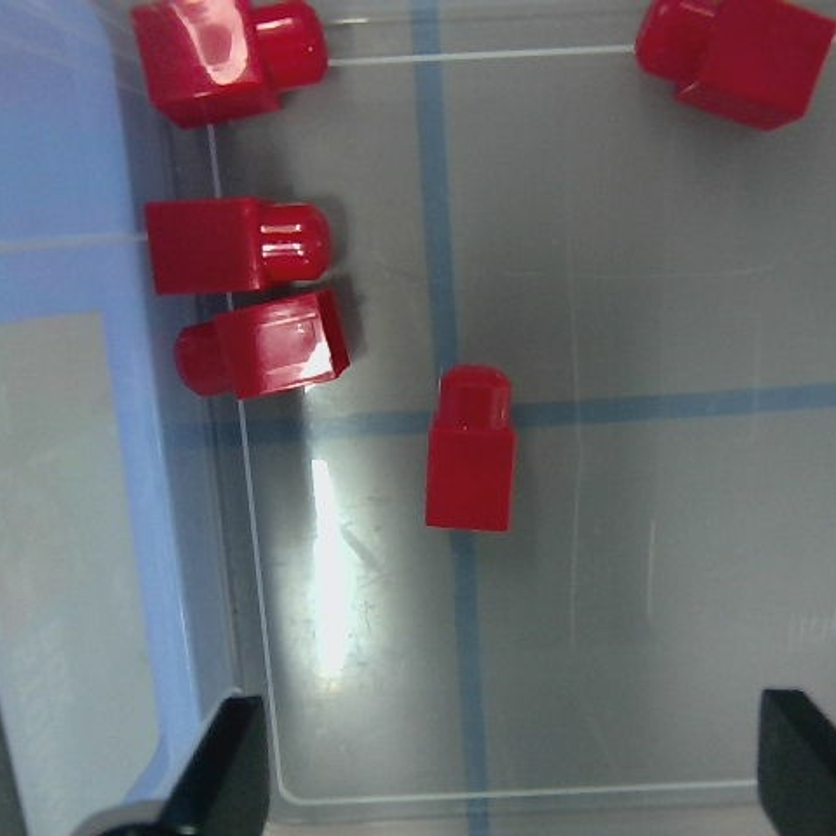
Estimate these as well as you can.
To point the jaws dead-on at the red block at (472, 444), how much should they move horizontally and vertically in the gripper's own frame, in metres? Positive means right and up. (-0.004, 0.035)
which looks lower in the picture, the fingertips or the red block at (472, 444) the fingertips
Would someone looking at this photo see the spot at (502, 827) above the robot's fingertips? no
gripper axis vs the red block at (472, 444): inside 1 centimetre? no
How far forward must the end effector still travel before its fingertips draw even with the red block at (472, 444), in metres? 0.127
